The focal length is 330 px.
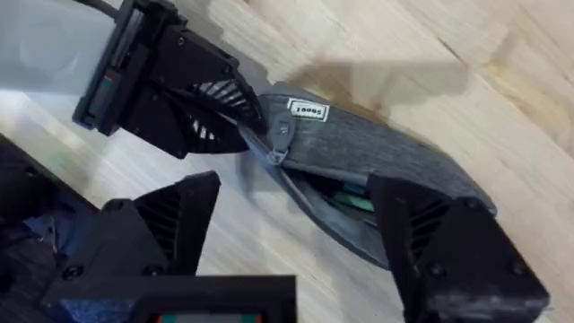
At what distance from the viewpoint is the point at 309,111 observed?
0.288 meters

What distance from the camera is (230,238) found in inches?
14.81

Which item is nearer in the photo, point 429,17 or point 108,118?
point 108,118

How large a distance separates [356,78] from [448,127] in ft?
0.342

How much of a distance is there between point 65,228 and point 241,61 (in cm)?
28.3

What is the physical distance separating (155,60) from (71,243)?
286 mm

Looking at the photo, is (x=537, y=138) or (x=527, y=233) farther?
(x=527, y=233)

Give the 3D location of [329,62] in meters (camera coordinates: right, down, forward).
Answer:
(0.038, -0.093, 0.323)

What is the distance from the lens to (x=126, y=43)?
213mm

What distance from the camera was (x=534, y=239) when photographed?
342mm

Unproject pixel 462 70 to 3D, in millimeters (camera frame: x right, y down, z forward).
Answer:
(163, -82, 313)

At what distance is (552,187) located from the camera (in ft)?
1.078

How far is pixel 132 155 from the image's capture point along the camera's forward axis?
365mm

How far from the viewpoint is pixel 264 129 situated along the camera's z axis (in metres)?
0.265

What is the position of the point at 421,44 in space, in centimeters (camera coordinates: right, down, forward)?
(12.3, -10.7, 31.1)

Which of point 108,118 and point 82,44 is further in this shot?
point 108,118

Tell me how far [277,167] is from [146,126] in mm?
103

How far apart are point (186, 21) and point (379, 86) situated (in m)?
0.186

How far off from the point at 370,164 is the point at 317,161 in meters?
0.043

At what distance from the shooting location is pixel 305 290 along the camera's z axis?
1.249 feet

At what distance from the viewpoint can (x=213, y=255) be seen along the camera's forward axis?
38.3 cm

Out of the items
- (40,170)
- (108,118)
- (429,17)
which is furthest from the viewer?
(40,170)

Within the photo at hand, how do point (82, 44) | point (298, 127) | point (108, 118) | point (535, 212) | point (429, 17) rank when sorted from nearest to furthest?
point (82, 44) < point (108, 118) < point (298, 127) < point (429, 17) < point (535, 212)
